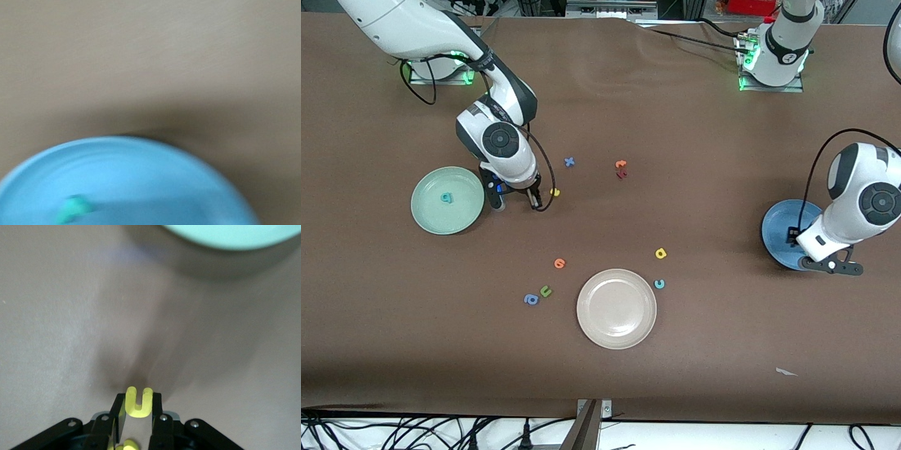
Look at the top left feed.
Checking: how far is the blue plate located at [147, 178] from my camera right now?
The blue plate located at [147, 178] is at a depth of 21.1 cm.
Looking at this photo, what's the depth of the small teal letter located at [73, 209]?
Looking through the camera, the small teal letter located at [73, 209] is about 21.3 cm away.
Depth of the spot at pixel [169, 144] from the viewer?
Looking through the camera, the spot at pixel [169, 144] is about 21.4 cm away.
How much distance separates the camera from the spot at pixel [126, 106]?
The distance between the lens and the spot at pixel [126, 106] is 21.3 cm.
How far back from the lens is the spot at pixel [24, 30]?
Measured from the camera, the spot at pixel [24, 30] is 21.1 cm away.
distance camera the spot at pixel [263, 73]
From the viewpoint of this photo, the spot at pixel [263, 73] is 20.5 cm away.
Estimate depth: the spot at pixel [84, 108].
From the viewpoint of this photo, the spot at pixel [84, 108] is 21.4 cm away.
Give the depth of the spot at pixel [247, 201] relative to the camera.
Looking through the camera, the spot at pixel [247, 201] is about 21.5 cm away.
